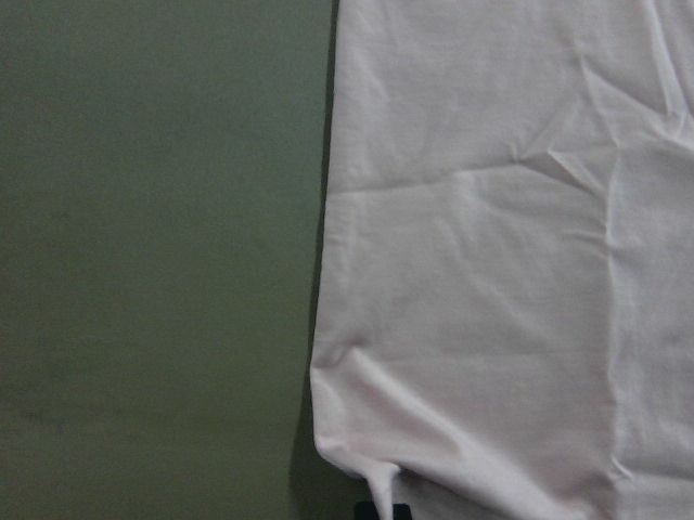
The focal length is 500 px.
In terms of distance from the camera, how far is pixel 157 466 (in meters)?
0.165

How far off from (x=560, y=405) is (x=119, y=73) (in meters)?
0.196

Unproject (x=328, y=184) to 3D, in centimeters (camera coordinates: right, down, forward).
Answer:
(-0.7, -2.8, 18.1)

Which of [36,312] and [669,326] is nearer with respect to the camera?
[36,312]

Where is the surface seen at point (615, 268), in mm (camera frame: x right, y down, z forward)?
(102, 2, 193)

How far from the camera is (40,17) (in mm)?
172

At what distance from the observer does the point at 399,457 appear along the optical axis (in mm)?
167

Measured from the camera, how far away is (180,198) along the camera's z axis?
173 millimetres

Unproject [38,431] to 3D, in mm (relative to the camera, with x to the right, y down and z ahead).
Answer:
(-99, 54, 161)

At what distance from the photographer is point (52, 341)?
16.4 cm

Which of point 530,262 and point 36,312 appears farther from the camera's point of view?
point 530,262

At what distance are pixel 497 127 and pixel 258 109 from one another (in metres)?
0.089

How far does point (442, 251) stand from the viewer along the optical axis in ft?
0.603

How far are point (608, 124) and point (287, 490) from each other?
182mm

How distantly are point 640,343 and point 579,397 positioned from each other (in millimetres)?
32

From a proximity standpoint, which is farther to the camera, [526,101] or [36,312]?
[526,101]

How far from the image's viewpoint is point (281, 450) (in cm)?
17.0

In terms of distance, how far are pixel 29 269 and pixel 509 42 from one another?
0.191 m

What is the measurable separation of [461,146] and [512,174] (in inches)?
0.87

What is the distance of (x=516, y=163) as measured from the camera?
0.627ft

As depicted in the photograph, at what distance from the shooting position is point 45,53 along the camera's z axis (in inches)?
6.73
